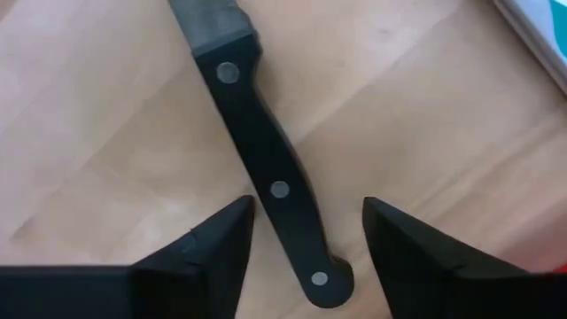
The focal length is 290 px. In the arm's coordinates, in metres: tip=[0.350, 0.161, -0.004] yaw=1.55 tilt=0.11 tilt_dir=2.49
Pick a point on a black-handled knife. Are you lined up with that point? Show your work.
Black-handled knife: at (267, 151)
Where the gripper would land: (311, 211)
Offset right in the picture ≈ -0.017 m
Offset up in the picture ≈ 0.027 m
Picture right, in the arm's axes = (cos(yaw), sin(yaw)) = (cos(1.55), sin(1.55)) = (0.021, 1.000)
Picture up, in the arm's axes = (-sin(yaw), cos(yaw)) = (-1.000, 0.021)
Move = offset right × picture right + offset up × picture up = -0.017 × (0.021, 1.000) + 0.027 × (-1.000, 0.021) = (-0.027, -0.016) m
Goal = tip + move = (0.350, 0.161) + (-0.027, -0.016) = (0.323, 0.145) m
Distance to move = √((-0.027)² + (-0.016)²) = 0.031 m
Lined up (within 0.02 m)? 0.031 ≥ 0.02, so no
